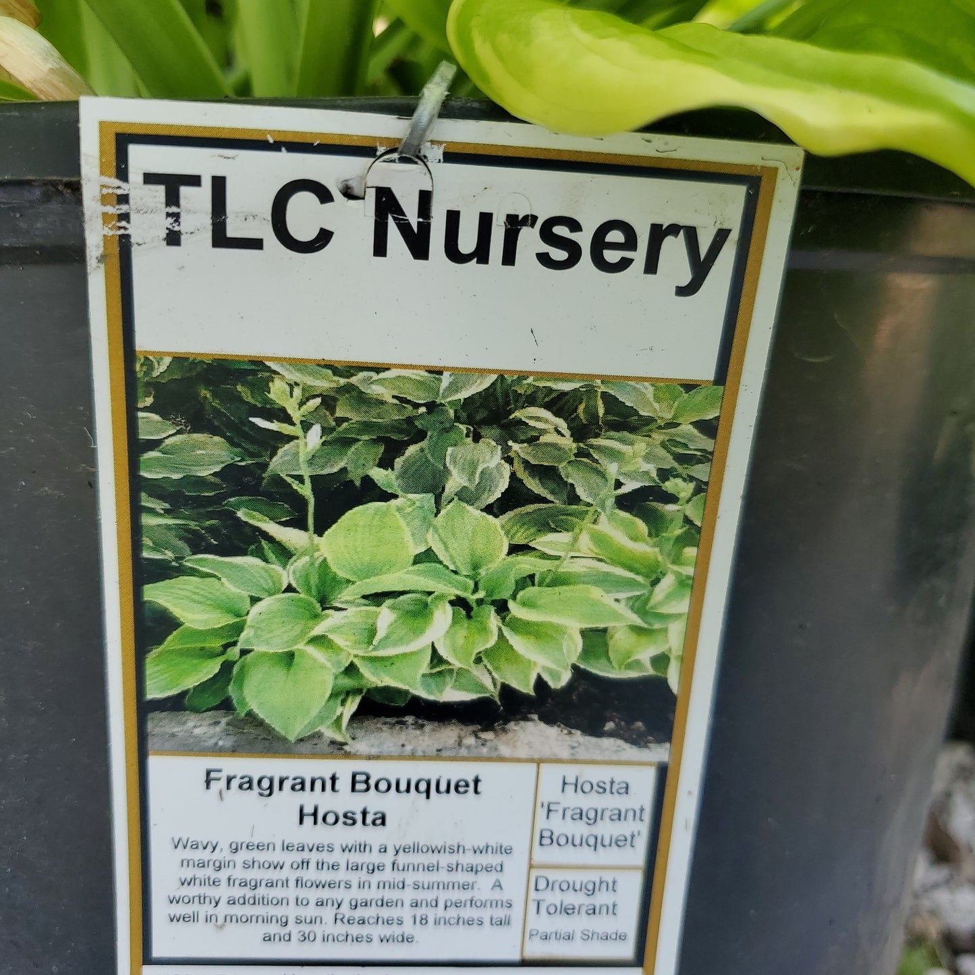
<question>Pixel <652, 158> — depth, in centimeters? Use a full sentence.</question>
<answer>Measured from the camera, pixel <652, 158> is 16.9cm away.</answer>
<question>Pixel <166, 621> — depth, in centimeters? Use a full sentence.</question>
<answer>Measured from the camera, pixel <166, 621> is 18.5cm away.</answer>
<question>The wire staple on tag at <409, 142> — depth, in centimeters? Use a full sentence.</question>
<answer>Measured from the camera, the wire staple on tag at <409, 142> is 16.5cm away.</answer>
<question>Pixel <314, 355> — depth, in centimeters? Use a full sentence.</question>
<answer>Measured from the camera, pixel <314, 355> is 17.4cm away.</answer>
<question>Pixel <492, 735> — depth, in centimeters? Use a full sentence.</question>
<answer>Measured from the camera, pixel <492, 735> is 19.2cm away.</answer>
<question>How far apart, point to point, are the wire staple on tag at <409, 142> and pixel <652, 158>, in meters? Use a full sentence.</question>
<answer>From the wire staple on tag at <409, 142> to pixel <652, 158> it is 0.033m.</answer>
